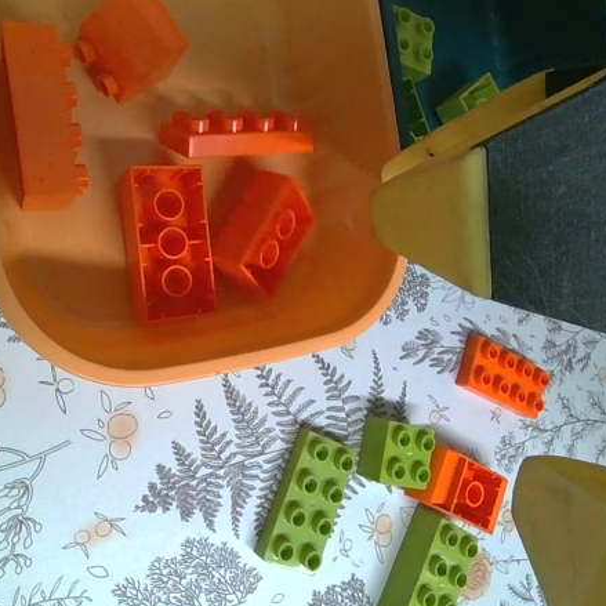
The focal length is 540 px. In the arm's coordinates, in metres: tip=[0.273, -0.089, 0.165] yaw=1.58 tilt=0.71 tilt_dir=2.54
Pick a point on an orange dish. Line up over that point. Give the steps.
Orange dish: at (71, 330)
Spot straight below the gripper: (92, 403)
Gap right in the image ≈ -0.011 m
Gap up in the image ≈ 0.031 m
Image right, in the arm's axes = (cos(yaw), sin(yaw)) = (cos(1.58), sin(1.58)) = (-0.009, 1.000)
Image up, in the arm's axes = (-sin(yaw), cos(yaw)) = (-1.000, -0.009)
Move = gap right × image right + gap up × image up = -0.011 × (-0.009, 1.000) + 0.031 × (-1.000, -0.009) = (-0.031, -0.011) m
Goal = tip + move = (0.273, -0.089) + (-0.031, -0.011) = (0.242, -0.100) m
Distance to move = √((-0.031)² + (-0.011)²) = 0.033 m
Lined up before the move (within 0.02 m)? 0.033 ≥ 0.02, so no
